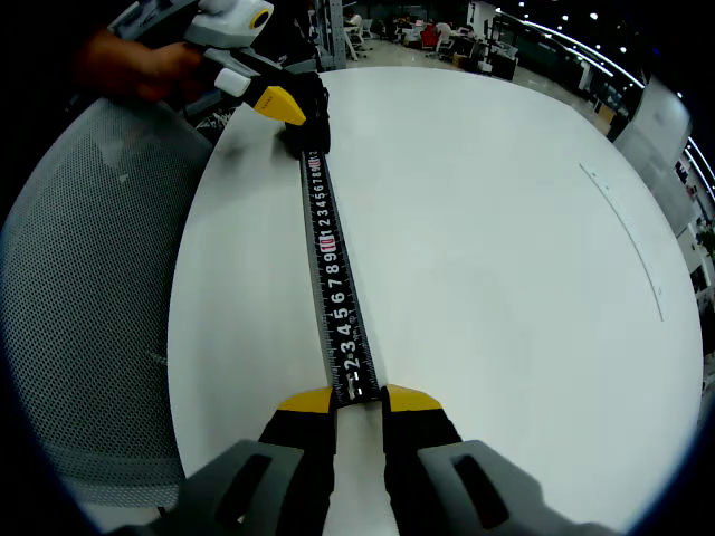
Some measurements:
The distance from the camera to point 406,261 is 164 mm.
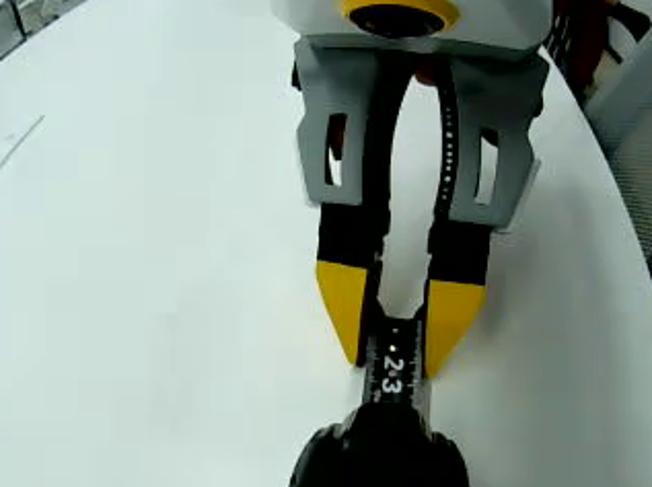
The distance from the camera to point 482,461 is 148 mm.
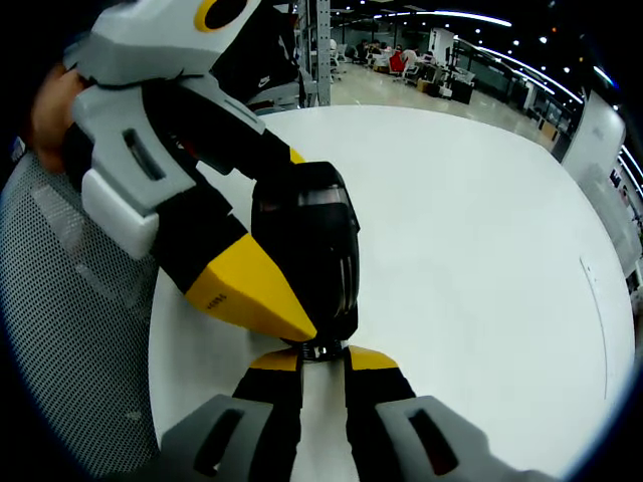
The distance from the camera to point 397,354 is 119 mm.
